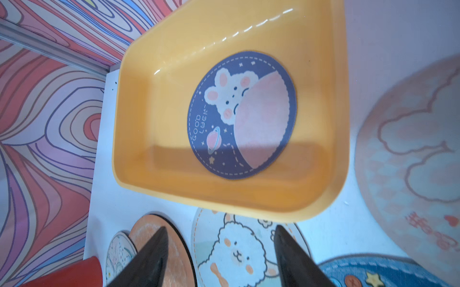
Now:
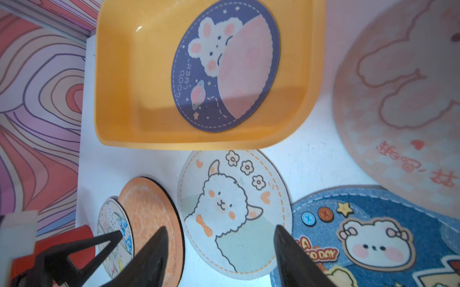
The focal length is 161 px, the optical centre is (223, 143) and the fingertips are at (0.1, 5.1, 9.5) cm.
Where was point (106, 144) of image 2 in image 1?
[123, 186]
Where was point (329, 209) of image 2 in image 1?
[357, 278]
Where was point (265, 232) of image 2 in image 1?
out of view
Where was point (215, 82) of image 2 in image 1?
[231, 130]
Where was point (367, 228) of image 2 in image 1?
out of view
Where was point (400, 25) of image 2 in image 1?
[421, 96]
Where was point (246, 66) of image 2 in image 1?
[263, 118]
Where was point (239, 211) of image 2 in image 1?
[257, 265]
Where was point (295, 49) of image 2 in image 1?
[312, 107]
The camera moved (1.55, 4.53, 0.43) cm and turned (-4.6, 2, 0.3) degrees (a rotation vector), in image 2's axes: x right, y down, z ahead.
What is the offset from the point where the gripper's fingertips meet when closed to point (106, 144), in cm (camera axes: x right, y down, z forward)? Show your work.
Same point in image 1: (123, 186)
Lens distortion: small, but non-square pixels can throw off triangulation
Estimated depth ≈ 26.4 cm
Right of the camera = (x - centre x) * depth / focal length = (106 - 223) * 26.4 / 161 = -19.2 cm
Down from the camera = (y - centre y) * depth / focal length = (144 - 143) * 26.4 / 161 = 0.2 cm
From the fingertips = (right, down, depth) - fingertips = (-19.2, 0.2, 26.4) - (0.1, 5.1, 9.5) = (-19.3, -4.9, 16.9) cm
If I closed now, would that point be between the fingertips? no
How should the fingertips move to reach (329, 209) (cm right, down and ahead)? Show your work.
Same point in image 1: (357, 278)
Lens distortion: small, but non-square pixels can throw off triangulation
Estimated depth ≈ 16.5 cm
Right of the camera ≈ 10.8 cm
Down from the camera ≈ 6.3 cm
From the fingertips = (right, down, depth) - fingertips = (10.8, 6.3, 16.5) - (0.1, 5.1, 9.5) = (10.7, 1.2, 7.0) cm
If I closed now, would that point be between the fingertips? no
